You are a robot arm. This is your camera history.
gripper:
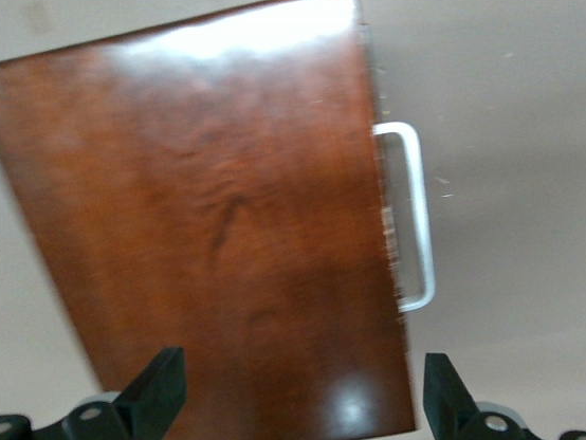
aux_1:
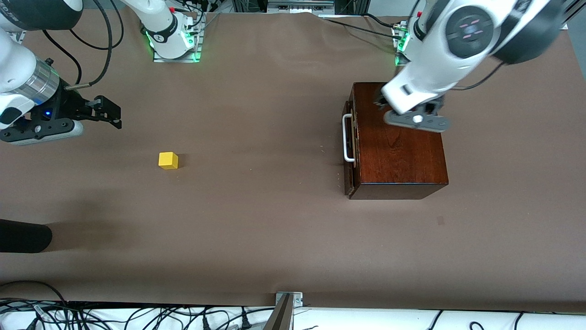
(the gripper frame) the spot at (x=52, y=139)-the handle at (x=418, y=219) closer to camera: the spot at (x=52, y=139)
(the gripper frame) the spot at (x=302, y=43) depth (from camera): 25.2cm
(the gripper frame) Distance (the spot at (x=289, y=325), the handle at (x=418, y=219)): 14.0cm
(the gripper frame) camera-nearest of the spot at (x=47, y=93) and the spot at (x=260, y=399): the spot at (x=47, y=93)
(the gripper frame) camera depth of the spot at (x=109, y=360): 33.2cm
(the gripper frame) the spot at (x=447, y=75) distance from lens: 44.3cm
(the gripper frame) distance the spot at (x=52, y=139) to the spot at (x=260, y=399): 24.9cm
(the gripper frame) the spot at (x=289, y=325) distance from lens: 31.2cm
